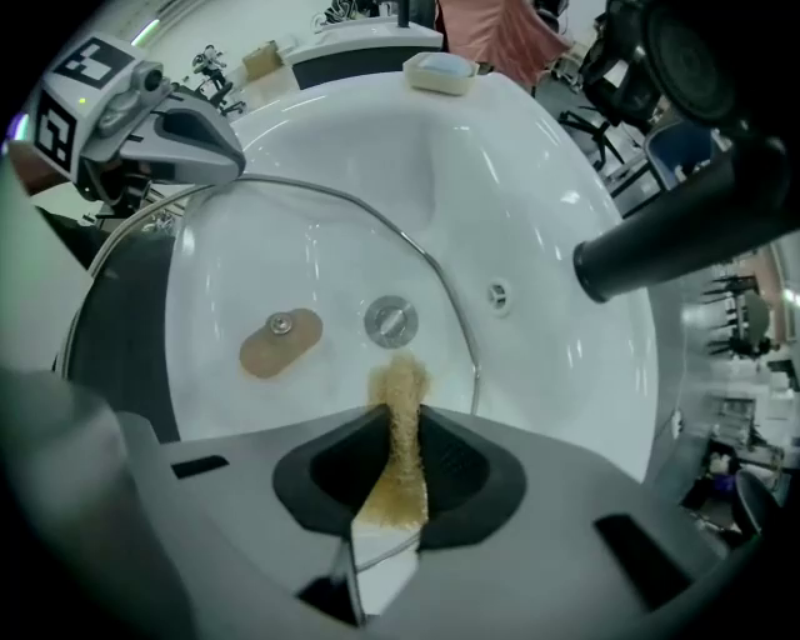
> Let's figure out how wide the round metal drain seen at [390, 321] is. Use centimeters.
Just about 6.0cm.
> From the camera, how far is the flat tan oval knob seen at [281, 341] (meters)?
Looks like 0.119m.
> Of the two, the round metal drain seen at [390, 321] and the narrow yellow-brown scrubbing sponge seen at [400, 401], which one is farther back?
The round metal drain.
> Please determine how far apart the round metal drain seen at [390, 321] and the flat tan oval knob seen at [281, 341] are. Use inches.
They're about 4.5in apart.
